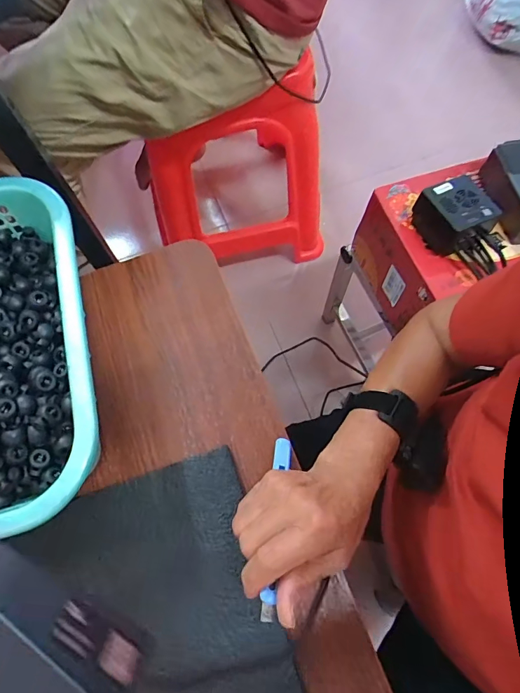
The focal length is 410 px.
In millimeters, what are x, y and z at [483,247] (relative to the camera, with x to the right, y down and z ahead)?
(290, -129, 529)

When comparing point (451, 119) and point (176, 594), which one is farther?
point (451, 119)

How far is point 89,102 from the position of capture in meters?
0.558

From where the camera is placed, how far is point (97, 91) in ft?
1.789

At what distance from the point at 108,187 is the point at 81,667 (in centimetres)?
116.1

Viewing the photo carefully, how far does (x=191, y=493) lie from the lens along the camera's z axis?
0.353m

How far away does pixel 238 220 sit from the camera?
1.093m

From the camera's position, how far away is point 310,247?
3.293 ft

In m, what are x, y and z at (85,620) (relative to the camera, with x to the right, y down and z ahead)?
(-0.057, 0.089, 0.133)

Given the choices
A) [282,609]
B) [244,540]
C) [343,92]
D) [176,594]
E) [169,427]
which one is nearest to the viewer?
[282,609]

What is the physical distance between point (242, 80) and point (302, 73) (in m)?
0.124

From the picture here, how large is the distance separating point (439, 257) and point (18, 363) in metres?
0.496

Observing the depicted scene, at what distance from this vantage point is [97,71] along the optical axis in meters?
0.528

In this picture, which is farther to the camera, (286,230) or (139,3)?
(286,230)

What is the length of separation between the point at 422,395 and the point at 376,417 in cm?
5.6

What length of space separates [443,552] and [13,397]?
37.5 cm

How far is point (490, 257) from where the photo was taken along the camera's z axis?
531mm

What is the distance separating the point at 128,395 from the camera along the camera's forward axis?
38.9 centimetres

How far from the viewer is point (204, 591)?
33.0 cm

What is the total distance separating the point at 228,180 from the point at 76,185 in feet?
1.567

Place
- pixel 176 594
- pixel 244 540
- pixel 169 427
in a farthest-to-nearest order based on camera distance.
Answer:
pixel 169 427, pixel 176 594, pixel 244 540

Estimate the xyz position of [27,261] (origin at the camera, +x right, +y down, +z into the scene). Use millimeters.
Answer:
(-219, -80, 385)

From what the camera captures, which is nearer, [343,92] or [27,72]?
[27,72]
